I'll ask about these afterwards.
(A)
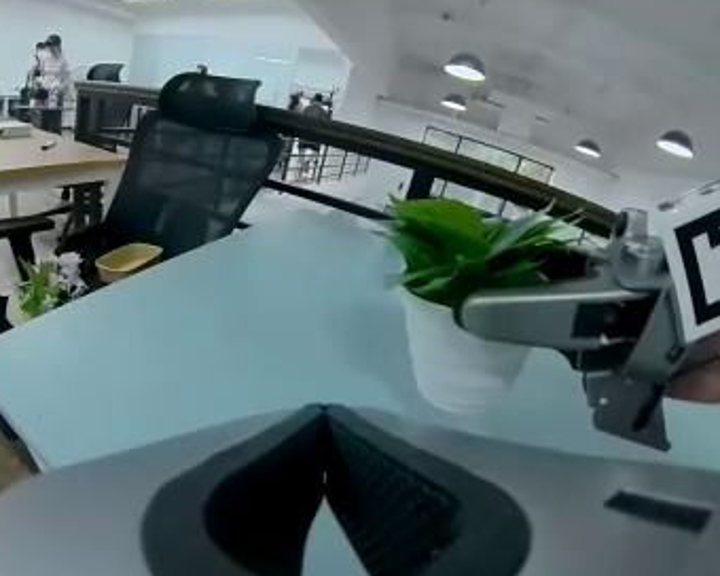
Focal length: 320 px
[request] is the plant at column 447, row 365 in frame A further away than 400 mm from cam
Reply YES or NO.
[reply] NO
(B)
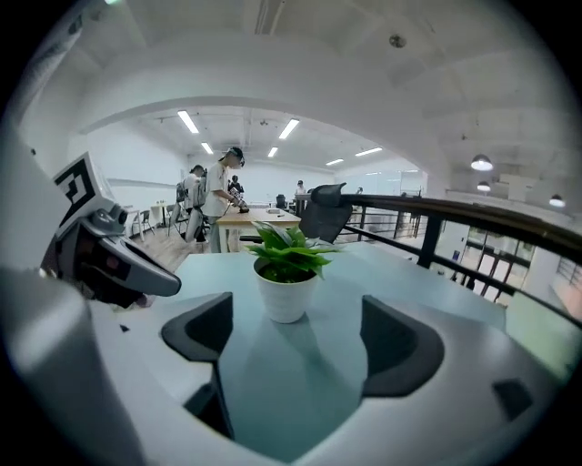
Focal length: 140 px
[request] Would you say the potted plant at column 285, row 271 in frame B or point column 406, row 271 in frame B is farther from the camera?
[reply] point column 406, row 271 in frame B
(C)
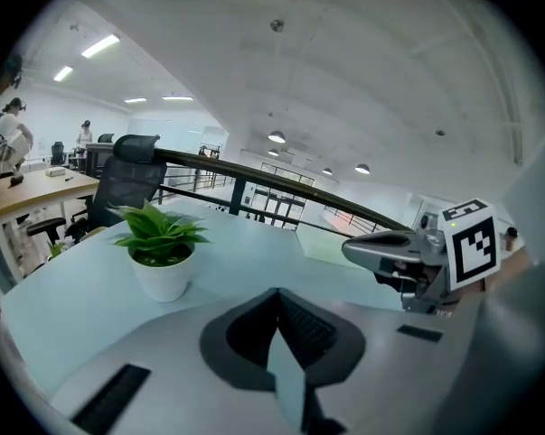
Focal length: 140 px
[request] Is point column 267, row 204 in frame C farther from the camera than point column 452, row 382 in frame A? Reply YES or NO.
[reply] YES
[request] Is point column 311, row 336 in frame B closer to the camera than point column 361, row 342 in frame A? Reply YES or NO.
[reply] YES
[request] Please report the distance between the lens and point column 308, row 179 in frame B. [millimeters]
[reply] 6702
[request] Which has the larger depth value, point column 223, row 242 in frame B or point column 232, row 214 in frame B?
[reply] point column 232, row 214 in frame B
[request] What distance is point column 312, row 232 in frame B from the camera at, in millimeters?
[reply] 947
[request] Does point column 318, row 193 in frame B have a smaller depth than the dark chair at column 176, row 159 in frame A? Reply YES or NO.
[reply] NO
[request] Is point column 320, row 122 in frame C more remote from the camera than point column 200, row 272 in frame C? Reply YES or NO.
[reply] YES
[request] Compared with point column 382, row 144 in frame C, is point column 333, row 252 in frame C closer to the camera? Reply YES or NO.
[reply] YES
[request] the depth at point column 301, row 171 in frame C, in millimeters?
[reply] 7327
